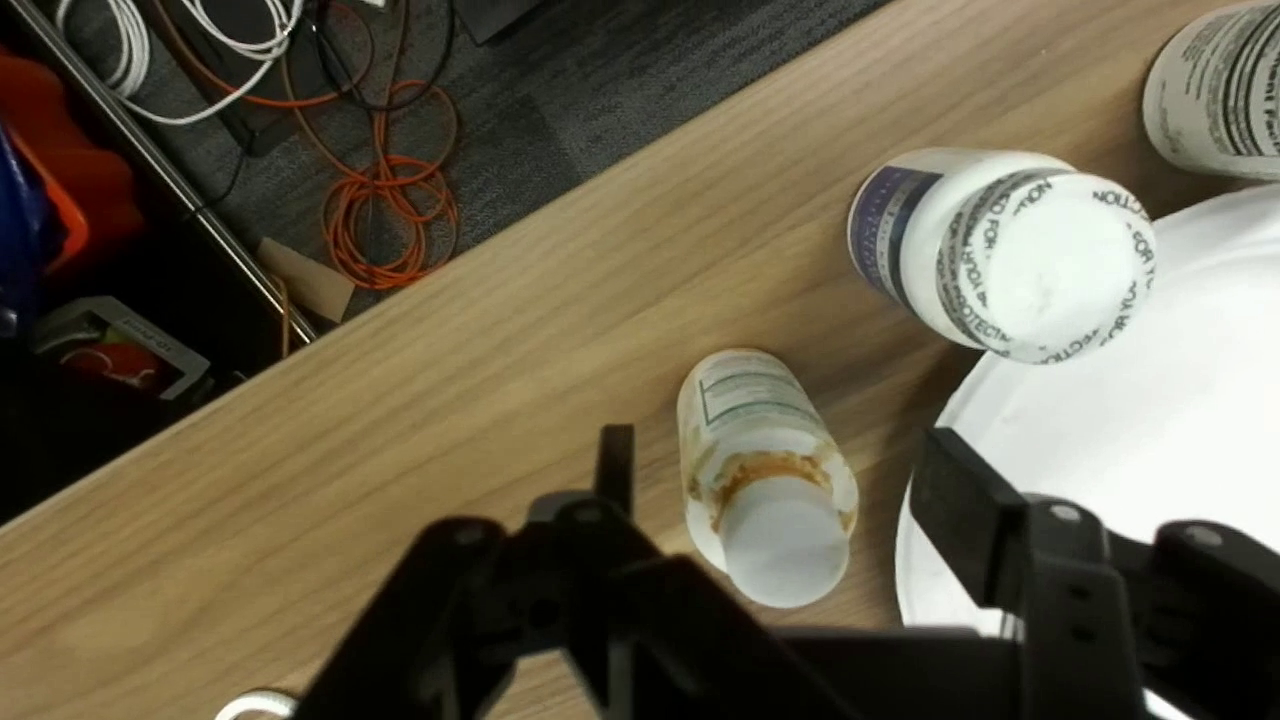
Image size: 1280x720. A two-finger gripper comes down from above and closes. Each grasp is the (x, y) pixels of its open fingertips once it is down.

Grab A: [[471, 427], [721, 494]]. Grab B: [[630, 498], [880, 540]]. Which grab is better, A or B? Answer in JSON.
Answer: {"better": "B", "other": "finger_hits_object"}

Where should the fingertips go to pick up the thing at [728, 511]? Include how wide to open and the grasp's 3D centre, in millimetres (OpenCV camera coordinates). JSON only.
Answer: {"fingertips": [[639, 513], [888, 445]], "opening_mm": 64, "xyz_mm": [30, 29, 184]}

